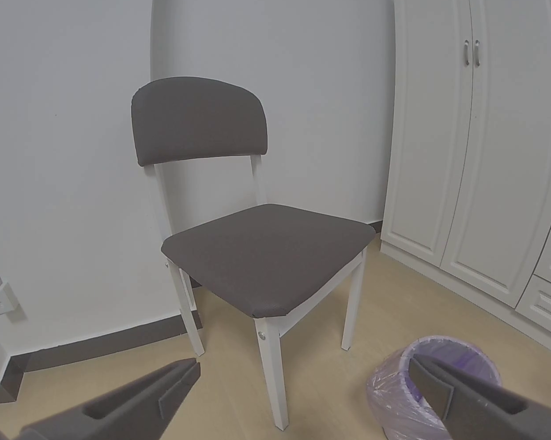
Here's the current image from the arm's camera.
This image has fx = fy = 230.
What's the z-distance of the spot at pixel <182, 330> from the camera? 29.7 inches
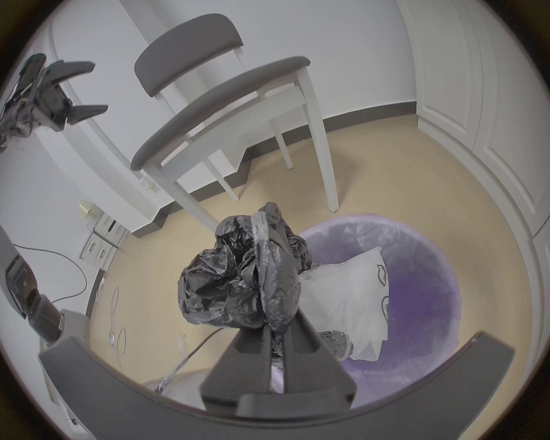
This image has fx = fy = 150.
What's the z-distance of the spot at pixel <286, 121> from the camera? 31.2 inches
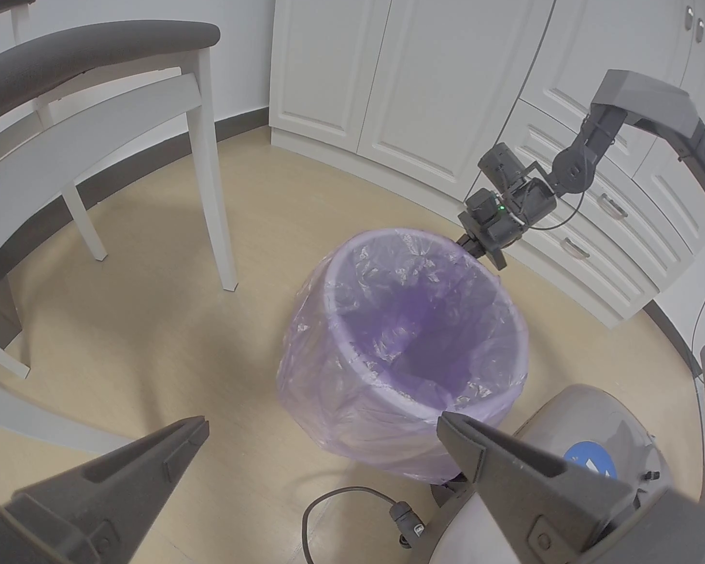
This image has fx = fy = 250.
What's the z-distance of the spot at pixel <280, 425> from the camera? 13.3 inches
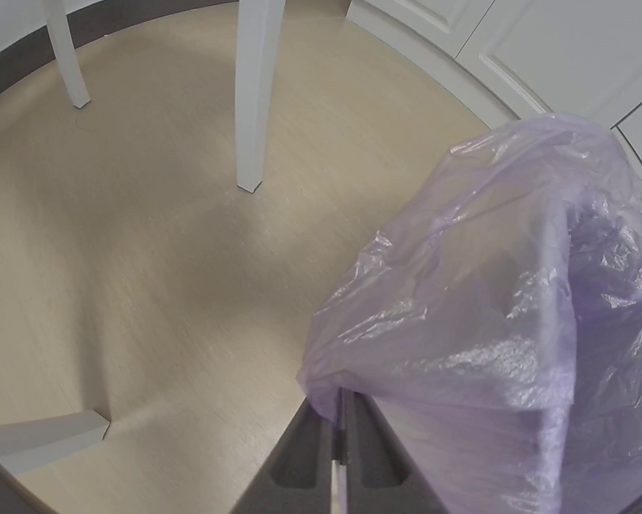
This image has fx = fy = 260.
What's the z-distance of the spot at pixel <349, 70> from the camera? 20.0 inches
